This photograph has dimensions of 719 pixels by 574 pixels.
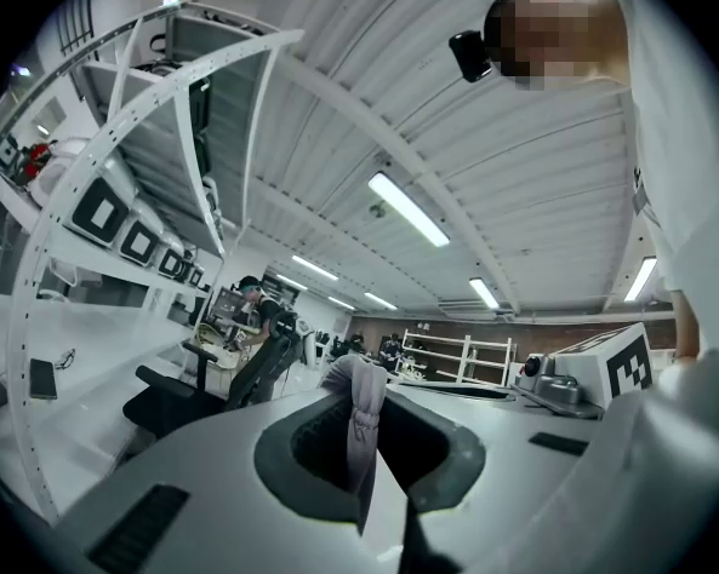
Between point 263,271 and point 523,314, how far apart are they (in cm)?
708.0

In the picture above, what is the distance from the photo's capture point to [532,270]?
228.1 centimetres

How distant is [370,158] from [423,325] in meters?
4.572

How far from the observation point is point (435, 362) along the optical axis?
4.446m

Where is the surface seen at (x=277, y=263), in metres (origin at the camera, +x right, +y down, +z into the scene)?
(-2.565, -0.749, 5.425)

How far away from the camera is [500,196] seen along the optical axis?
5.149ft

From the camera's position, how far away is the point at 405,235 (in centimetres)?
282.8

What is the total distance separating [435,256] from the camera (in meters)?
3.036

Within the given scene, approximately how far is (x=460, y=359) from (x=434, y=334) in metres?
1.132

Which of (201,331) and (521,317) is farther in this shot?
(521,317)

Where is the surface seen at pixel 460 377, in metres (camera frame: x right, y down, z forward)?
(2.285, 2.044, 3.568)

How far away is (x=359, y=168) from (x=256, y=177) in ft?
5.819

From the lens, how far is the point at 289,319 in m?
0.919

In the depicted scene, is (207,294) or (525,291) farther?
(525,291)

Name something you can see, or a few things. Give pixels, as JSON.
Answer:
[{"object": "clothing", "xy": [363, 414]}]

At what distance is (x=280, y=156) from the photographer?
6.701ft

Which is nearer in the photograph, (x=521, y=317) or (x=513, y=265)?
(x=513, y=265)

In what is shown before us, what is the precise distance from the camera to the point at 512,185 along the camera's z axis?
1.386 meters
